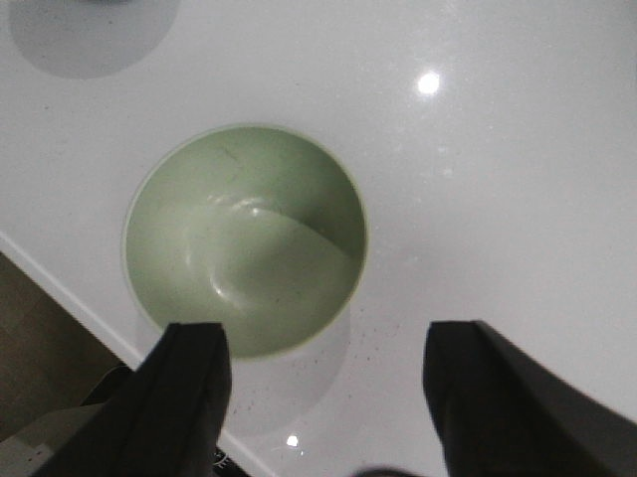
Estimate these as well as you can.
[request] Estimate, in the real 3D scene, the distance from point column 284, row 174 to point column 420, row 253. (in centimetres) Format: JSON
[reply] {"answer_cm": 10}
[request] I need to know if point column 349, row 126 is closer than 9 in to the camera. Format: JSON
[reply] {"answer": false}
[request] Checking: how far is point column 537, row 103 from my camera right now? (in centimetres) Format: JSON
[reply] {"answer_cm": 33}
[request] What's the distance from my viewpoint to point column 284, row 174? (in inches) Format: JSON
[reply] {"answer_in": 11}
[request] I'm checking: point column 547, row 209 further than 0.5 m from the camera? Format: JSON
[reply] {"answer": false}
